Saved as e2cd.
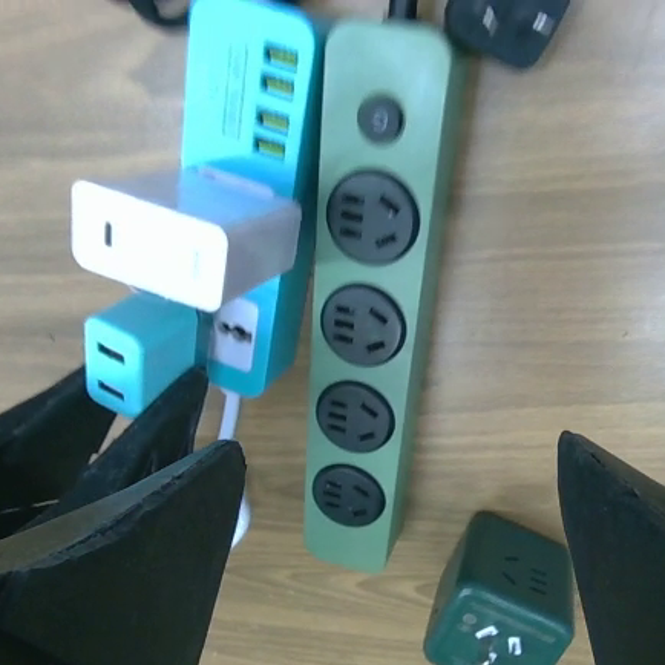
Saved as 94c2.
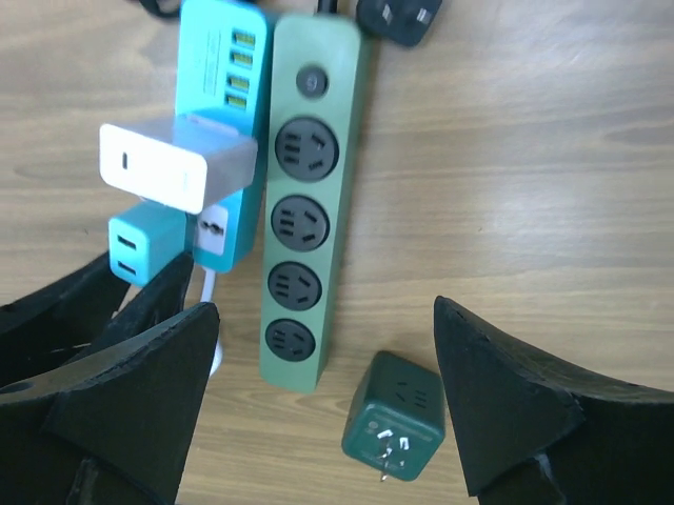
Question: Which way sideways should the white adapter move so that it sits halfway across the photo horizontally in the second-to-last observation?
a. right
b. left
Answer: a

